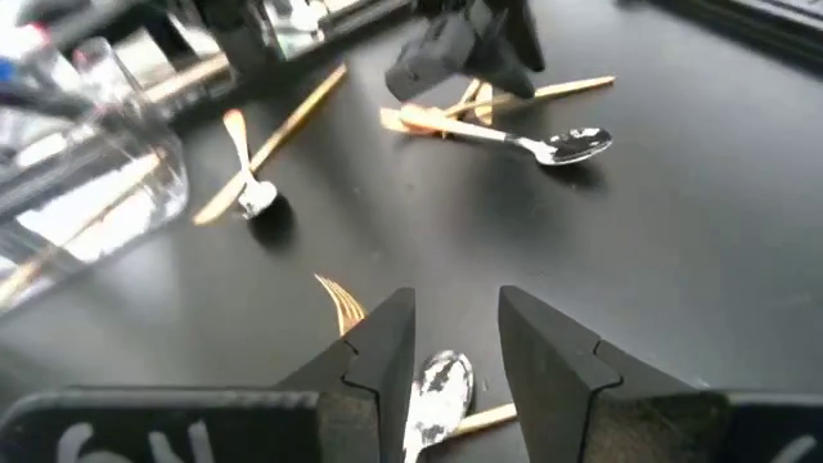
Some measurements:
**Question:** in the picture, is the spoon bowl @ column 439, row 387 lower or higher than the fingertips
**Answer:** lower

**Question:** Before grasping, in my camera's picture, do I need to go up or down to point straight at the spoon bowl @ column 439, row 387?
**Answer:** down

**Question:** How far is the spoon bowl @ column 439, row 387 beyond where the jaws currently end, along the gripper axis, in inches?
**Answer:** 3.1 inches

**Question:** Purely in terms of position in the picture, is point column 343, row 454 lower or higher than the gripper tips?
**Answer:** lower

